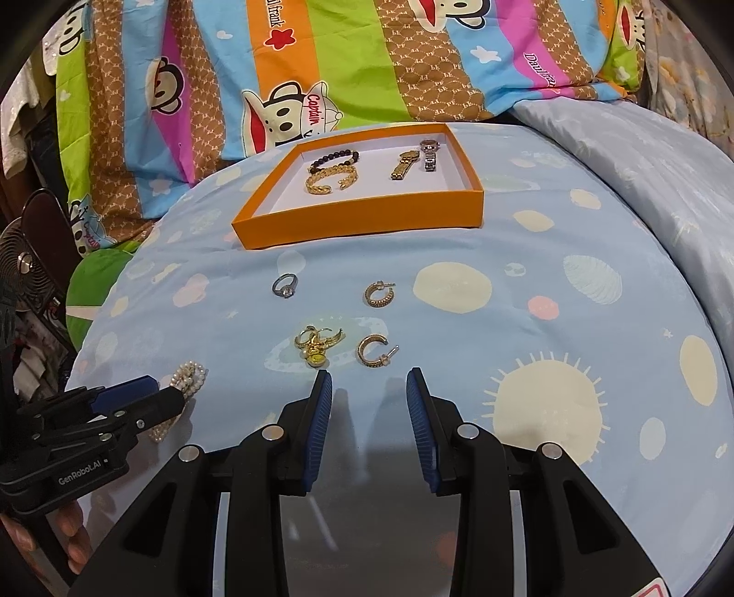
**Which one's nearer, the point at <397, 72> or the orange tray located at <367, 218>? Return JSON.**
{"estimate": "orange tray located at <367, 218>"}

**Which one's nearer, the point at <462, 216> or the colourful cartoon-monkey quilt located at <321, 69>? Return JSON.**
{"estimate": "point at <462, 216>"}

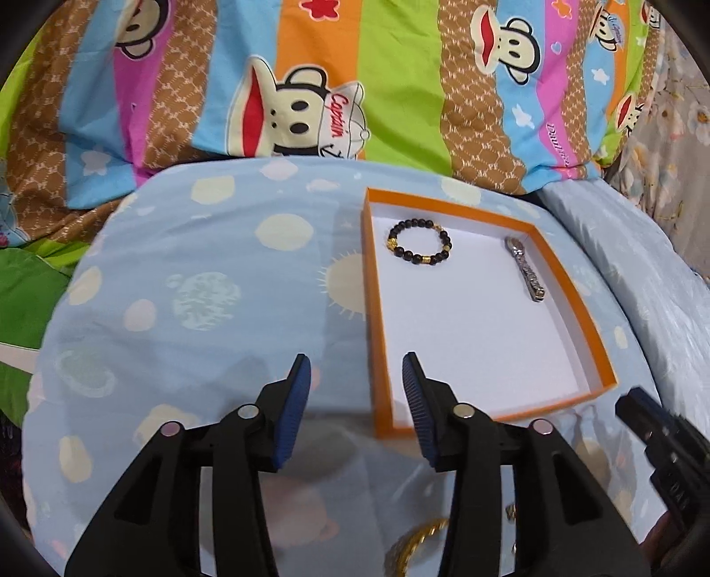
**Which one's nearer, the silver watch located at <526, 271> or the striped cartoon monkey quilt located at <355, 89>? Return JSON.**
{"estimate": "silver watch"}

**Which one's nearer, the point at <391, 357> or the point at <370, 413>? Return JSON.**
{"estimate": "point at <370, 413>"}

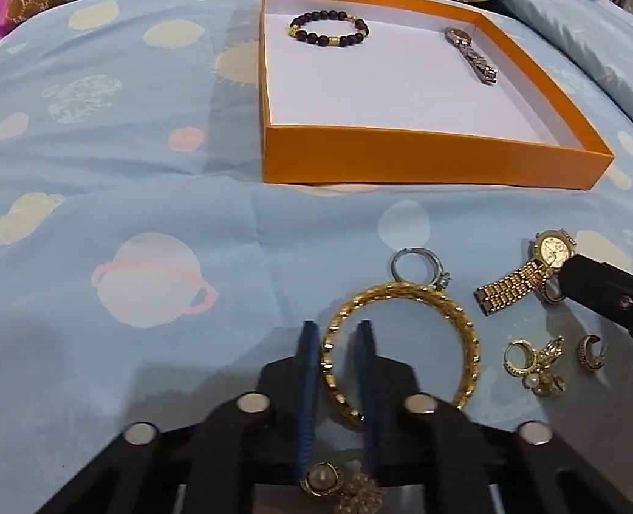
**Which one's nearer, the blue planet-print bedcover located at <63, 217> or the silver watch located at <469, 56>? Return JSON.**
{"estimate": "blue planet-print bedcover"}

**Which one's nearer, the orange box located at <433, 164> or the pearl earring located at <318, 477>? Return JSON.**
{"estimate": "pearl earring"}

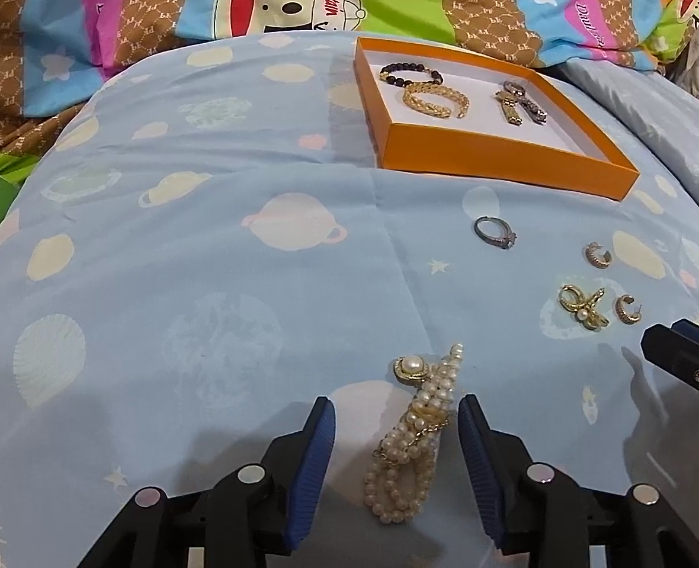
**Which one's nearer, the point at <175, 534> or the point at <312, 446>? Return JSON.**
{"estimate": "point at <175, 534>"}

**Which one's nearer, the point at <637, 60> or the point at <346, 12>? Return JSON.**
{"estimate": "point at <346, 12>"}

